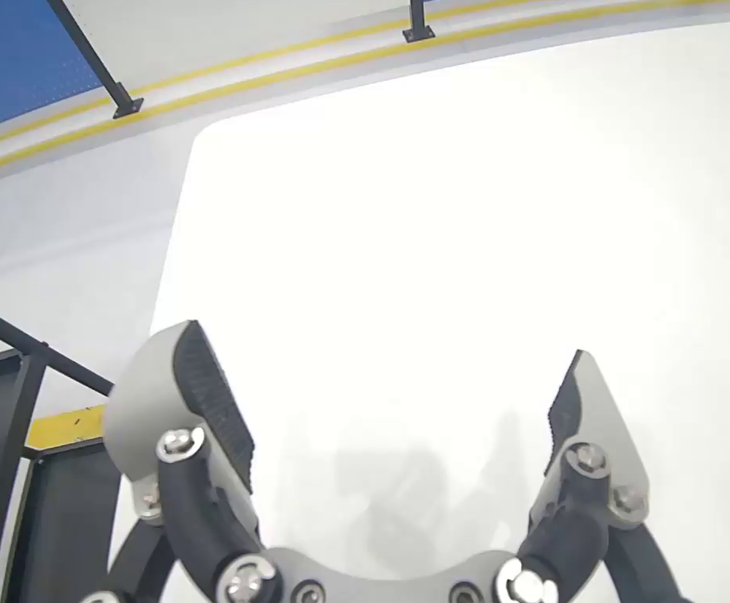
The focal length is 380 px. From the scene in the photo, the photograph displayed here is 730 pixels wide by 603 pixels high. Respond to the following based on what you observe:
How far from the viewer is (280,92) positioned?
164.1 cm

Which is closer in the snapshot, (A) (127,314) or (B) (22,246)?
(A) (127,314)

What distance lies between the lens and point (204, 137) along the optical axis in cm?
37.2

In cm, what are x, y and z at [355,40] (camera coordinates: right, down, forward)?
(-4.2, -117.6, 177.8)

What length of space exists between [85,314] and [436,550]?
4.485 feet

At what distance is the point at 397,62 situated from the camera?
5.502ft

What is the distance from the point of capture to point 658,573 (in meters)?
0.064

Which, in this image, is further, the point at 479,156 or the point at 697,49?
the point at 697,49

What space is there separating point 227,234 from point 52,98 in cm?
192.7

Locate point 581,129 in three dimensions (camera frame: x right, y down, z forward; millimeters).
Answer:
(169, -135, 294)

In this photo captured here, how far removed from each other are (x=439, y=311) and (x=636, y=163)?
190 millimetres

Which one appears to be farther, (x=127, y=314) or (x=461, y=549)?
(x=127, y=314)

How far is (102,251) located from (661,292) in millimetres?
1533

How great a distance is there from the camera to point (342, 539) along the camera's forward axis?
0.510 feet

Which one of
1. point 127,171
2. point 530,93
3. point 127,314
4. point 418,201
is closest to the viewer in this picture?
point 418,201

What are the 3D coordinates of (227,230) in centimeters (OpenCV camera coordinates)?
(-10.2, -5.2, 28.9)

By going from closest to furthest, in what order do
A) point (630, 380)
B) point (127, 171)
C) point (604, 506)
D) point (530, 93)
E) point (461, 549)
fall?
point (604, 506), point (461, 549), point (630, 380), point (530, 93), point (127, 171)

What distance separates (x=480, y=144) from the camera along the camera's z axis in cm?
30.1

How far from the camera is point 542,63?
0.356 m

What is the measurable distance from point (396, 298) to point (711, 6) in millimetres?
2574

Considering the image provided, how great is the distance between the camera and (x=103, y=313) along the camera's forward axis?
1.170 meters

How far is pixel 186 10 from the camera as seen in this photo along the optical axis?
154.8cm

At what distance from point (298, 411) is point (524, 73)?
0.358 metres
